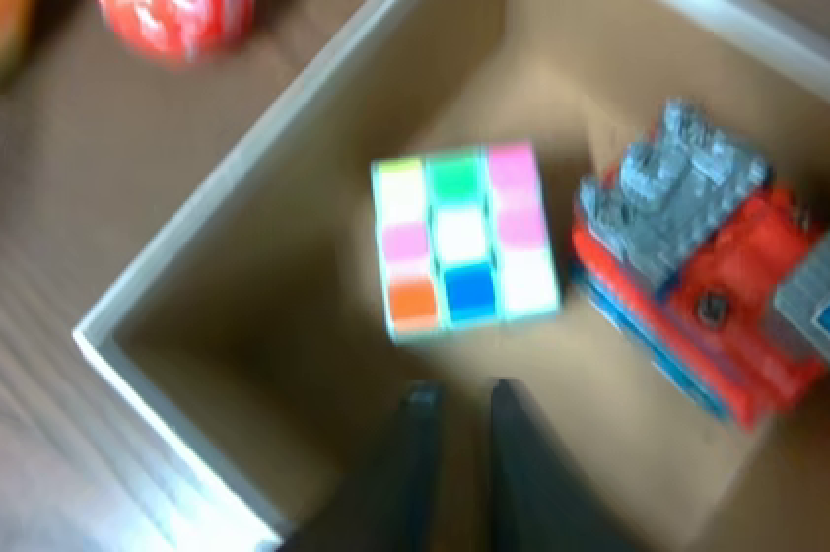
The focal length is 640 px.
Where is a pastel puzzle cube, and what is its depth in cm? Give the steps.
Pixel: (458, 200)
Edge pixels: (451, 153), (475, 324)
Size in the image = sqrt((475 - 451)^2 + (324 - 153)^2) = 173 px
True size: about 5.7 cm
Depth = focal length * true size / size in the image = 640 * 5.7 / 173 = 21.1 cm
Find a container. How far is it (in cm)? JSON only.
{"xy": [543, 22], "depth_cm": 25.3}
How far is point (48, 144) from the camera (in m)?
0.293
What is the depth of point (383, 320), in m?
0.259
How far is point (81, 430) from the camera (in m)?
0.256
